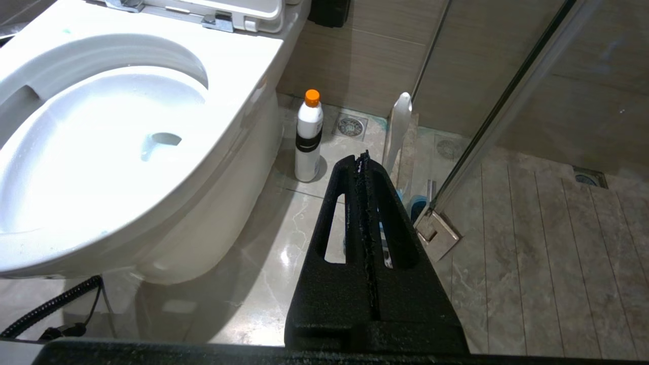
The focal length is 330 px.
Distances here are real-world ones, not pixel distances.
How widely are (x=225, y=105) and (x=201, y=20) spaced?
8.13 inches

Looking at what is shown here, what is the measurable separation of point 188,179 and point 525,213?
2.839 ft

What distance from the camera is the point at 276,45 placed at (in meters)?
0.56

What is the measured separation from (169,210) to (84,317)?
0.46 meters

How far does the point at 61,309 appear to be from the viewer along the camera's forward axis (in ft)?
2.21

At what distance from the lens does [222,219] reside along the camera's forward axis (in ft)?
2.32

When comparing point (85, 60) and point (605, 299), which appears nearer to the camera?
point (85, 60)

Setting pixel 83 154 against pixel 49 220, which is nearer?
pixel 49 220

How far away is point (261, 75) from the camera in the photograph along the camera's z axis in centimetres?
52.1

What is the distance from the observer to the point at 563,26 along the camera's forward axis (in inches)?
10.53

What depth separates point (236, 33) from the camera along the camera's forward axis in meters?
0.57

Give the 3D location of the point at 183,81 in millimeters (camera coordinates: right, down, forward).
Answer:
(-260, -186, 600)

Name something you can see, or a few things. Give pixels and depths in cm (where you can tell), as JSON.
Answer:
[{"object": "cleaner", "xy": [309, 136], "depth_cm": 76.8}, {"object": "toilet bowl", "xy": [97, 147], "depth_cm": 57.8}, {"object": "glass partition", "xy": [507, 91]}, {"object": "toilet brush", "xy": [398, 127], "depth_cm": 49.4}]

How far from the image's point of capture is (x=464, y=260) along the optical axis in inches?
30.96

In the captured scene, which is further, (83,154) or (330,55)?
(330,55)

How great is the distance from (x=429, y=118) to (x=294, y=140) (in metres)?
0.41

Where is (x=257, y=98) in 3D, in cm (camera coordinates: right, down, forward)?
(-10.6, -13.4, 51.7)

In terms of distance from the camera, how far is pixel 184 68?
1.929 feet
